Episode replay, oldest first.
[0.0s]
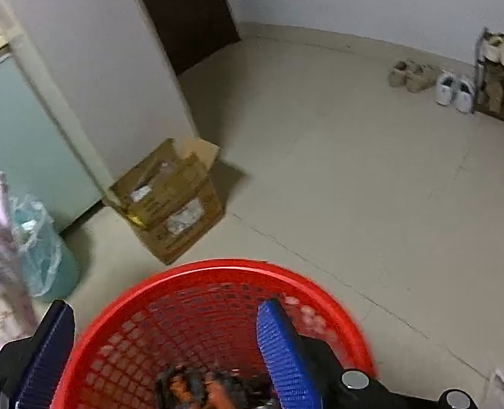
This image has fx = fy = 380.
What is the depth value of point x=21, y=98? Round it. Point x=21, y=98 sits about 38 inches away.
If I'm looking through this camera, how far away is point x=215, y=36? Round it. The camera is 85 inches from point x=215, y=36.
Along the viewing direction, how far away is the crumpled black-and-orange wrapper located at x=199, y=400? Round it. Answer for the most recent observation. The crumpled black-and-orange wrapper located at x=199, y=400 sits about 11 inches away.
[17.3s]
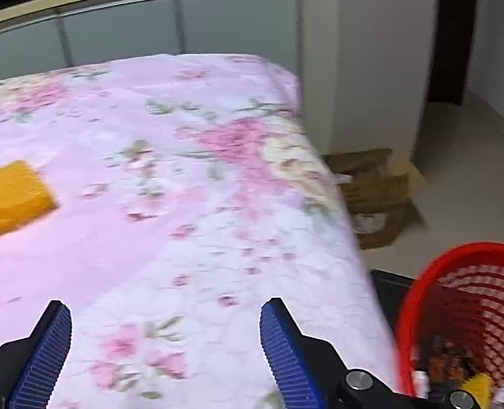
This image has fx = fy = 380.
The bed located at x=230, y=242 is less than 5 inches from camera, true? Nope
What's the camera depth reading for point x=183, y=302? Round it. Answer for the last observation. The depth is 8 inches.
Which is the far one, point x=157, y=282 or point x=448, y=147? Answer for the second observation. The farther one is point x=448, y=147.
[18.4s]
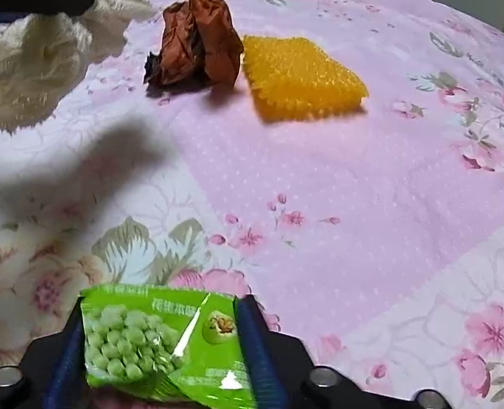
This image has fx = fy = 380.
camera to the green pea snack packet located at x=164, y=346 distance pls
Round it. Somewhere near 4 inches.
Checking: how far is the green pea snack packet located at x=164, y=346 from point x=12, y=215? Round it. Just about 4 inches.
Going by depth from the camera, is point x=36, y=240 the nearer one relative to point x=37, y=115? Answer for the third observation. Nope
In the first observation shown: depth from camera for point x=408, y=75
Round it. 57 inches, roughly.
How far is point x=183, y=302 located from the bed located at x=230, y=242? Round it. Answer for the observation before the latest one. It comes to 2 inches.
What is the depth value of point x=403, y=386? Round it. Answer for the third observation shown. It's 4 inches away.
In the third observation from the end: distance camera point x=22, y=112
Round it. About 39 inches from the camera.
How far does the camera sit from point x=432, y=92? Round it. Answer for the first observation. The camera is 57 inches from point x=432, y=92.
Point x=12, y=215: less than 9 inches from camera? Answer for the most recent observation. Yep
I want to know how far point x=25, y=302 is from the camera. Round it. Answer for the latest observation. The camera is 5 inches from point x=25, y=302.
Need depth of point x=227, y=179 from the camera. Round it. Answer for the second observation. Roughly 11 inches from the viewpoint.
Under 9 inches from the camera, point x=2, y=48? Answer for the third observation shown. Yep
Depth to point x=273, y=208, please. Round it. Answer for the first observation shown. 47 inches.
